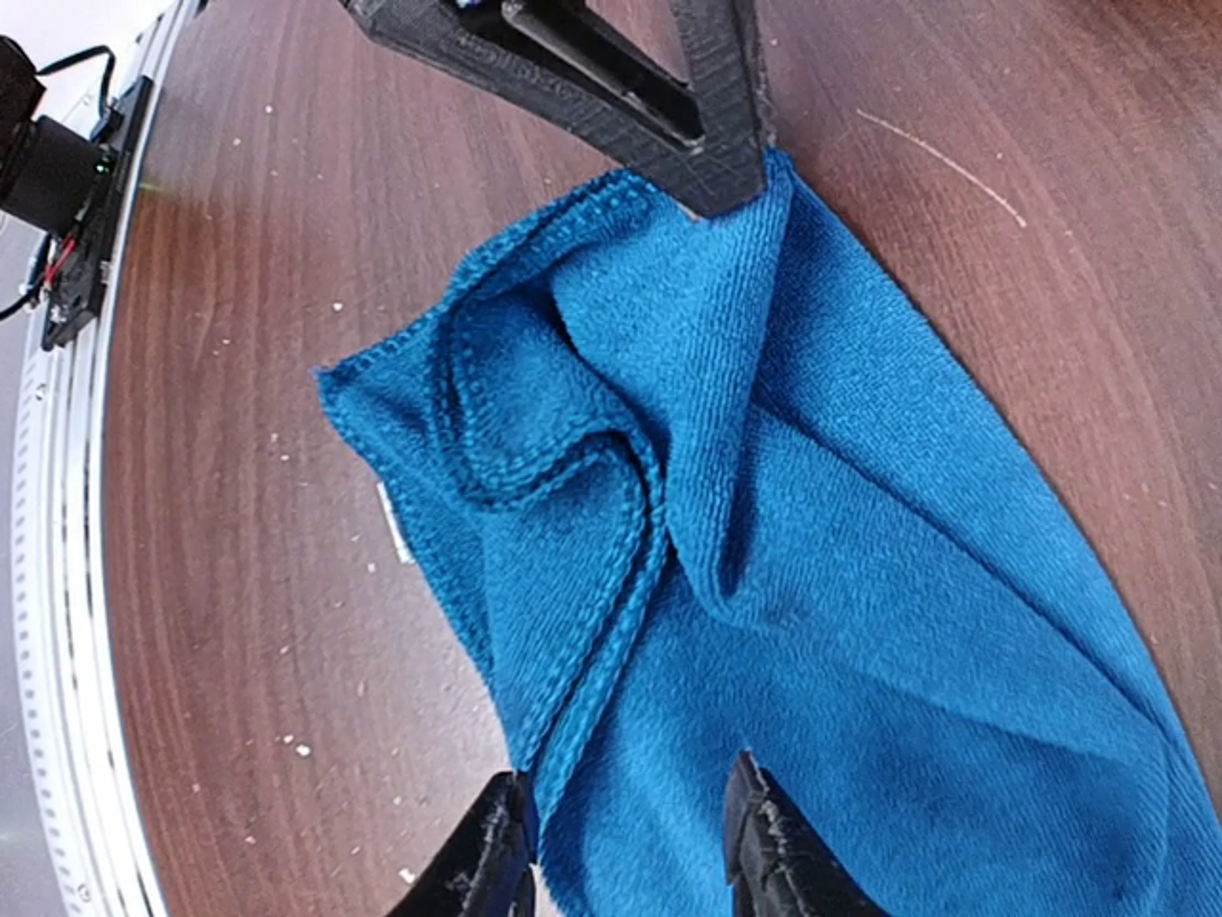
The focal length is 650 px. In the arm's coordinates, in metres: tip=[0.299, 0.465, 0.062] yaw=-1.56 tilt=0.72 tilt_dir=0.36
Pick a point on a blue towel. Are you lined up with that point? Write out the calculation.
Blue towel: pixel (718, 514)
Where the gripper would land, going straight down: (676, 760)
Gap right in the image ≈ 0.013 m
Gap up in the image ≈ 0.049 m
Image right, in the arm's axes = (cos(yaw), sin(yaw)) = (cos(-1.56), sin(-1.56)) = (0.011, -1.000)
Image up, in the arm's axes = (-sin(yaw), cos(yaw)) = (1.000, 0.011)
Move = gap right × image right + gap up × image up = 0.013 × (0.011, -1.000) + 0.049 × (1.000, 0.011) = (0.049, -0.012) m
Target = tip + move = (0.299, 0.465) + (0.049, -0.012) = (0.348, 0.453) m
Distance to move = √(0.049² + (-0.012)²) = 0.050 m
Lined up (within 0.02 m)? 0.050 ≥ 0.02, so no
